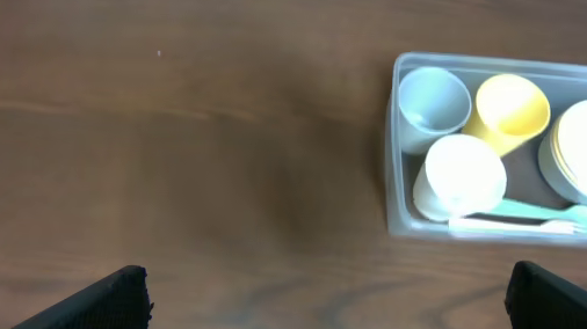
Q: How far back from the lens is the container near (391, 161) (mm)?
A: ~369 millimeters.
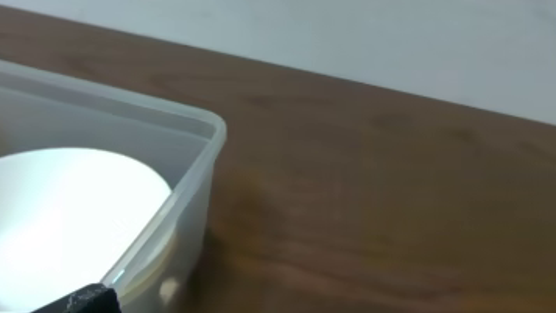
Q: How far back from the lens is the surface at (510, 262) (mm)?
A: ~363 millimeters.
